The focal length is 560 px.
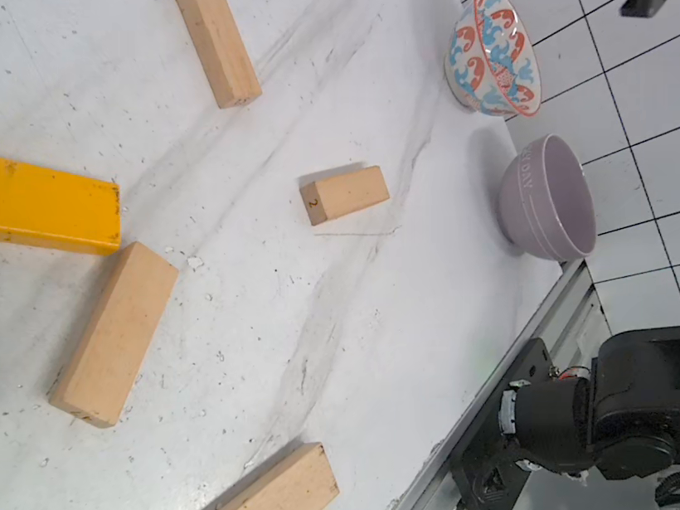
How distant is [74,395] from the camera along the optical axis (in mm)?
211

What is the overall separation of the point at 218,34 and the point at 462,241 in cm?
27.8

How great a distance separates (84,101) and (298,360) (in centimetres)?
17.1

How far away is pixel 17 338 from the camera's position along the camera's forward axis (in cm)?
21.3

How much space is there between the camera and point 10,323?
213mm

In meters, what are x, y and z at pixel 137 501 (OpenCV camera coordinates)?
(-0.089, 0.101, 0.232)

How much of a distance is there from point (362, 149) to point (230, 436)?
0.758 ft

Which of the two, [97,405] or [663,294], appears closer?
[97,405]

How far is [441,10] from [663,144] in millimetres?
271

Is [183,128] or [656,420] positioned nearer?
[183,128]

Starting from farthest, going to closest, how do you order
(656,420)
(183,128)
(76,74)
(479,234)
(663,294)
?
(663,294) → (479,234) → (656,420) → (183,128) → (76,74)

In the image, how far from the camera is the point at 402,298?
0.42 meters

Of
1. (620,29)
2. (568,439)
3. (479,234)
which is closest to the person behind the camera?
(568,439)

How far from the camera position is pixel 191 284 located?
0.28m

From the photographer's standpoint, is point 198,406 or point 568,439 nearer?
point 198,406

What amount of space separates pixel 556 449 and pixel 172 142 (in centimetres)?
34.2

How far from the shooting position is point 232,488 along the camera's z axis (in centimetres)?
26.9

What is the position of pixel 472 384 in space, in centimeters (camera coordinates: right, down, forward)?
(10.7, 10.1, 46.3)

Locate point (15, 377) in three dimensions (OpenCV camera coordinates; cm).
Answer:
(-12.8, 4.6, 20.8)

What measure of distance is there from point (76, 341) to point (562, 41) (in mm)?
603

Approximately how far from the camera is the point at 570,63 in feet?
2.15

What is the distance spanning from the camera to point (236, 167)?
327mm

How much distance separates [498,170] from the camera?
605 mm
